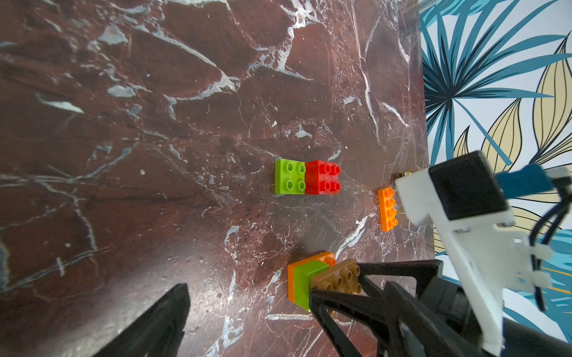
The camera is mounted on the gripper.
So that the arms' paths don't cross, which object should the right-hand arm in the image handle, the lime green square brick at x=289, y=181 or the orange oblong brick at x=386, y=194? the orange oblong brick
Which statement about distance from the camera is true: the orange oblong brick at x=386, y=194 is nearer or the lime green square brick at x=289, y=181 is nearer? the lime green square brick is nearer
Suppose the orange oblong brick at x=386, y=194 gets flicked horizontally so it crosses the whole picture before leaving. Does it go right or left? left
